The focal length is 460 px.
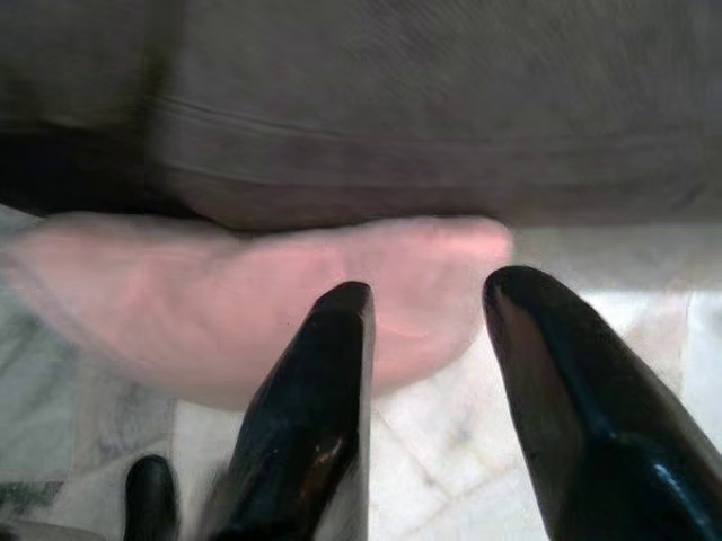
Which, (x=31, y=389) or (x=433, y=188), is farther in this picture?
(x=31, y=389)

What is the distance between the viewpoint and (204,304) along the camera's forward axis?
13.98 inches

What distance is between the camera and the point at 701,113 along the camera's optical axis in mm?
272

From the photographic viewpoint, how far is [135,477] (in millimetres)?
604

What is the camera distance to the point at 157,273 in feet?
1.172

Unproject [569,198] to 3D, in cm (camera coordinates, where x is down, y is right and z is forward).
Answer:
(-5.0, 16.0, 34.9)

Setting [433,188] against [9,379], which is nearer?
[433,188]

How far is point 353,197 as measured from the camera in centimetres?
31.7

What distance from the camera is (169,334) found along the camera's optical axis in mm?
363

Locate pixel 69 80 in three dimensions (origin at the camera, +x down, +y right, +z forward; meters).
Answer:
(-0.077, -0.124, 0.191)

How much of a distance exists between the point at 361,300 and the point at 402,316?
11.40 inches

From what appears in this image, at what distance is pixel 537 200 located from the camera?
346mm

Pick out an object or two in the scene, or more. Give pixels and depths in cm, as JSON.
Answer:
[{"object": "pillow", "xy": [249, 306], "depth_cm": 35.5}]

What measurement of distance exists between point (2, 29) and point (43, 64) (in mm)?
15

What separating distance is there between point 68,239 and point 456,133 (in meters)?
0.296

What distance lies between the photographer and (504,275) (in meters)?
0.091

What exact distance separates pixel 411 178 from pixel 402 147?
1.15 inches
